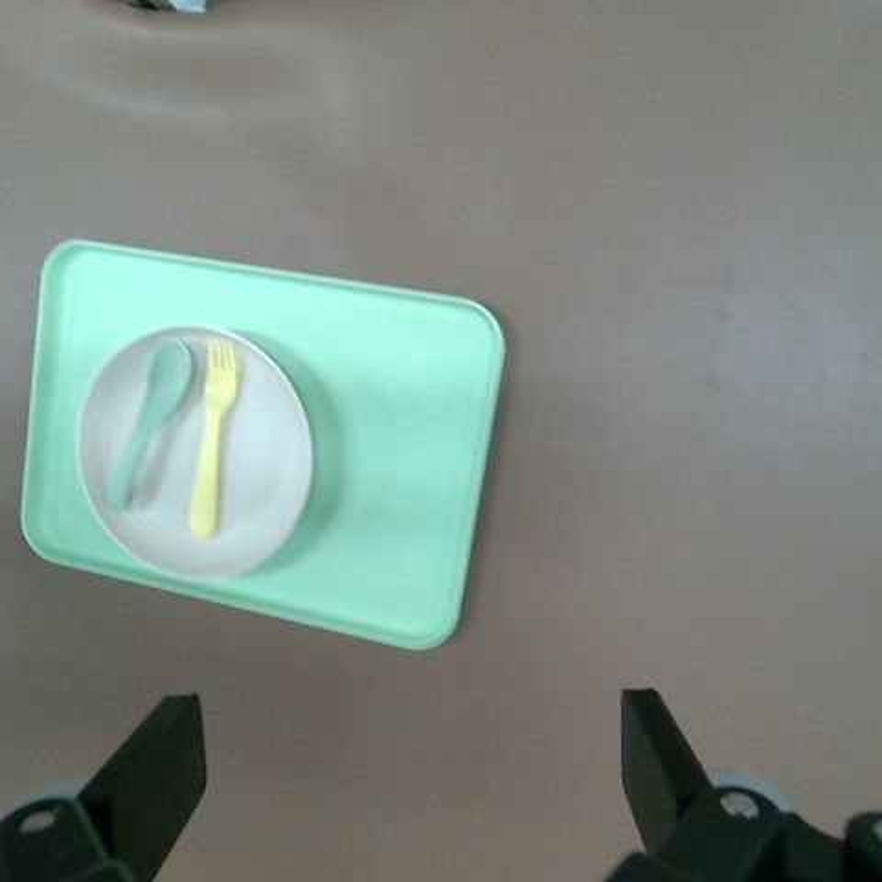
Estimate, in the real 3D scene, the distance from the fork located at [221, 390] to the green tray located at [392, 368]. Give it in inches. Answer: 5 in
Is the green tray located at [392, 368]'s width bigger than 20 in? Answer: no
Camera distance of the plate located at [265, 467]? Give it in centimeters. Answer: 56 cm
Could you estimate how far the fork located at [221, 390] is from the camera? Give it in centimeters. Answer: 56 cm
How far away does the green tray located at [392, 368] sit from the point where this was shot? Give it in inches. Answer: 21 in
